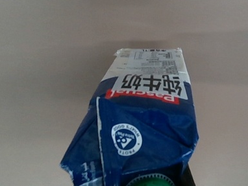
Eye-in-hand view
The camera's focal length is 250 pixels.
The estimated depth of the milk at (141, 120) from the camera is 0.135 metres.
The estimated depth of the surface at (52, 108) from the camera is 0.455 metres.
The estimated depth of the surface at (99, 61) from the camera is 0.392 metres.
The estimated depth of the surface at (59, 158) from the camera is 0.513 metres.
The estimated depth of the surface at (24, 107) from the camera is 0.465 metres.
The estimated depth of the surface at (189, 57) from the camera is 0.360 metres.
